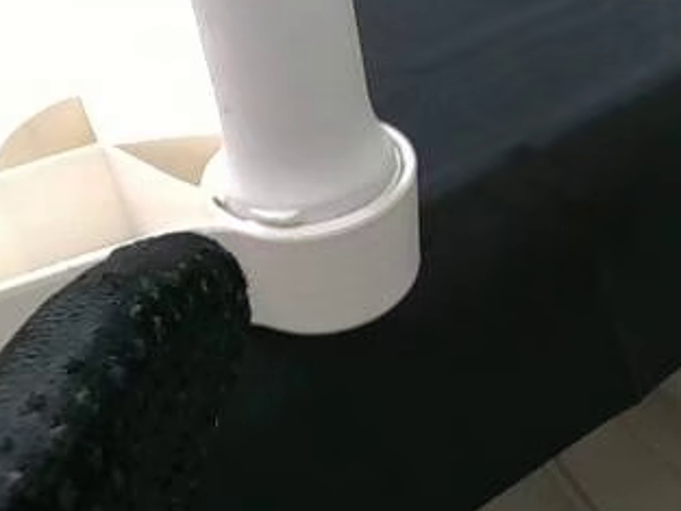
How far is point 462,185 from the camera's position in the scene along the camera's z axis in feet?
0.876

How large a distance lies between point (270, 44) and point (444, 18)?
0.618 feet

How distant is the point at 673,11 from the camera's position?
1.128 feet

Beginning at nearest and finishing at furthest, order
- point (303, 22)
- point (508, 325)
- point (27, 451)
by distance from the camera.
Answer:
1. point (27, 451)
2. point (303, 22)
3. point (508, 325)

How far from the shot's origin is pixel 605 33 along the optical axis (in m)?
0.336

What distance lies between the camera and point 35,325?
0.079m

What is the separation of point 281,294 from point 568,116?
0.412ft

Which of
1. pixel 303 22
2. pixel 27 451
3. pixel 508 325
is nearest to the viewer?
pixel 27 451

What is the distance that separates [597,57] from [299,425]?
181mm

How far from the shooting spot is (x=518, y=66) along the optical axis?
32.6cm

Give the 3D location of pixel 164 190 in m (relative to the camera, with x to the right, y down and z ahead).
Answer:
(-0.045, -0.018, 0.239)

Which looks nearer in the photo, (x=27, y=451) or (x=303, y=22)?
(x=27, y=451)

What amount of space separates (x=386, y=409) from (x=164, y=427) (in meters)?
0.172

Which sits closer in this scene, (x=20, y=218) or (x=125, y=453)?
(x=125, y=453)

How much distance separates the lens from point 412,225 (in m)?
0.234

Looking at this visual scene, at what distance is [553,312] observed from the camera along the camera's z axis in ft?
0.916

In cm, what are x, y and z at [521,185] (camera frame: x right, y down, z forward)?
(5.6, -2.2, 27.1)

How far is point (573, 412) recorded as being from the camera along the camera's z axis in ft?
0.965

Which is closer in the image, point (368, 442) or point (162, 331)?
point (162, 331)

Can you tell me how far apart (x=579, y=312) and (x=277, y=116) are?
0.432ft

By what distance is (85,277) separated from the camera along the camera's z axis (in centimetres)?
8.6

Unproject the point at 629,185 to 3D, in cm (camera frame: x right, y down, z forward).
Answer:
(9.7, -2.3, 28.7)

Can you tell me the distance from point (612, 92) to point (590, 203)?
46 millimetres
